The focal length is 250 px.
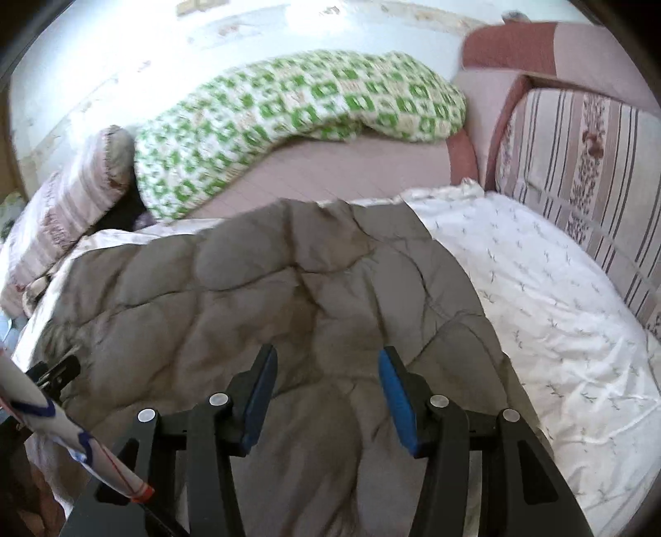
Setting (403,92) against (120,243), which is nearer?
(403,92)

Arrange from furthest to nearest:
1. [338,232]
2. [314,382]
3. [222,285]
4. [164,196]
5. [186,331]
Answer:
[164,196] → [338,232] → [222,285] → [186,331] → [314,382]

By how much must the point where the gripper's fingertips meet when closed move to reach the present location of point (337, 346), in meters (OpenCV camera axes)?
(0.006, 0.001, 0.024)

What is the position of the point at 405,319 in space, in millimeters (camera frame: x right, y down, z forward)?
(52, 22, 163)

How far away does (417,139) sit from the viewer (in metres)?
0.43

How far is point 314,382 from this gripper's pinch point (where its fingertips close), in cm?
2.2

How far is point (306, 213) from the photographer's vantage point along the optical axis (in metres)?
0.22

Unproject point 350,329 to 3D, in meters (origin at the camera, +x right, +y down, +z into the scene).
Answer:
(0.015, 0.028, 0.161)

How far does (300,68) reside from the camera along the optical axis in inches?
13.38

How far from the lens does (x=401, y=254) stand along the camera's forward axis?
202mm

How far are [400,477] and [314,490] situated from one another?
4.4cm

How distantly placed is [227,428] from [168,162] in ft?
1.74

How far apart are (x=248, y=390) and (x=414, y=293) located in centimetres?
13.3

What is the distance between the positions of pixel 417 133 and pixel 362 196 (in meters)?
0.18

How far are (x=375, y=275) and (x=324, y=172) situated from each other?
0.36 m

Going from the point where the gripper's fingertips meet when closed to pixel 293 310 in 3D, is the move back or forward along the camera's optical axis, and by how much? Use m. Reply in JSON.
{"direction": "forward", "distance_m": 0.037}

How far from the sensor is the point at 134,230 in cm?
53.2

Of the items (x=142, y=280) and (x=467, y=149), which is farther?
(x=467, y=149)

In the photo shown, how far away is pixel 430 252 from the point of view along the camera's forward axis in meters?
0.20

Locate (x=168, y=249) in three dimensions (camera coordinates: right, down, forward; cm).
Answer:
(-15.6, -3.5, 21.6)

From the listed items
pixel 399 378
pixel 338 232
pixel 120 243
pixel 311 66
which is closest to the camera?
pixel 399 378

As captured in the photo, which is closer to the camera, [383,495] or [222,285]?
[383,495]

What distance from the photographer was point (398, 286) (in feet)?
0.59

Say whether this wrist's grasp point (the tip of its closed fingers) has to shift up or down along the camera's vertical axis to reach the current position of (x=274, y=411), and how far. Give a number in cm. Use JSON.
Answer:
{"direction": "down", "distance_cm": 3.2}

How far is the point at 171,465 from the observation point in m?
0.06

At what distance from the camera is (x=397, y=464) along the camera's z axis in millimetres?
103

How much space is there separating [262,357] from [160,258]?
0.588 feet
